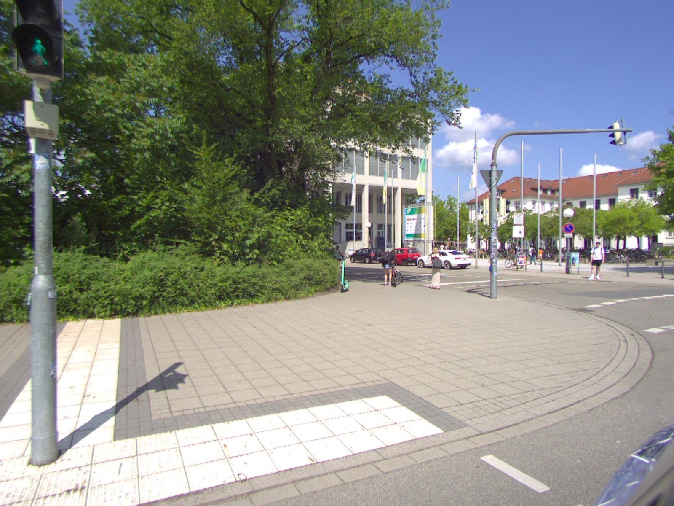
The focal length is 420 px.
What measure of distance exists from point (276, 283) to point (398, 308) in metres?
3.05

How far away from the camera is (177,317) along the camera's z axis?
25.9 feet

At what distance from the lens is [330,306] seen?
32.3 feet

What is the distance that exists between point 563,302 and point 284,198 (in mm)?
9803

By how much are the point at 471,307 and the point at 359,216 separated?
4857cm

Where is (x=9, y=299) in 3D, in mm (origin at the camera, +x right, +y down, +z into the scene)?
(-5965, 821, 7230)

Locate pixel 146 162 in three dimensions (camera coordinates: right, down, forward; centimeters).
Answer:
(-491, -225, 1045)

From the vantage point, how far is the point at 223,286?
9535 mm

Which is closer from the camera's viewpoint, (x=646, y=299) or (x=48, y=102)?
(x=48, y=102)

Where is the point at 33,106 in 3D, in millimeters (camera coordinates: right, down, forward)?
(-2091, -972, 2727)

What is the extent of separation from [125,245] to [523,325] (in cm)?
874

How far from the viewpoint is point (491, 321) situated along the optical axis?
343 inches

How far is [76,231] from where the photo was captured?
821 centimetres

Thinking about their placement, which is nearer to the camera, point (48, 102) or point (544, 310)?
point (48, 102)

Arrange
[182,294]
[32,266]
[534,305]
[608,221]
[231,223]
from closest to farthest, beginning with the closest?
[32,266]
[182,294]
[231,223]
[534,305]
[608,221]

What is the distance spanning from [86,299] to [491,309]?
9.05 meters

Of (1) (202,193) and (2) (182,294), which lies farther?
(1) (202,193)

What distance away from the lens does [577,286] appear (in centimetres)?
1712

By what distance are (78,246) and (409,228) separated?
34.9 meters

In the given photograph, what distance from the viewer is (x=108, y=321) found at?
753 cm

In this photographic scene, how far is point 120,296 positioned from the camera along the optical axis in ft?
26.6

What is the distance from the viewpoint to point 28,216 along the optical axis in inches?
333

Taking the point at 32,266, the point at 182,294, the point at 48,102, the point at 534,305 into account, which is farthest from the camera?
the point at 534,305
